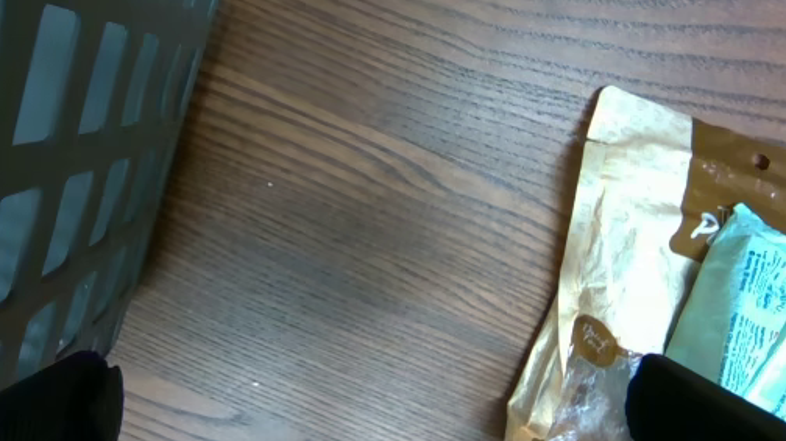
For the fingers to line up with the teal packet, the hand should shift 16 cm right.
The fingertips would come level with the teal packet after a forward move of 8 cm.
